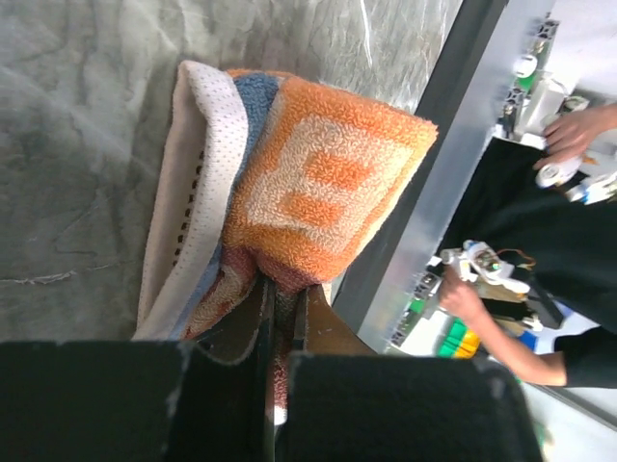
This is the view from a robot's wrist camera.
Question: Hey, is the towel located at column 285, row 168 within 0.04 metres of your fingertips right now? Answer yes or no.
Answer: no

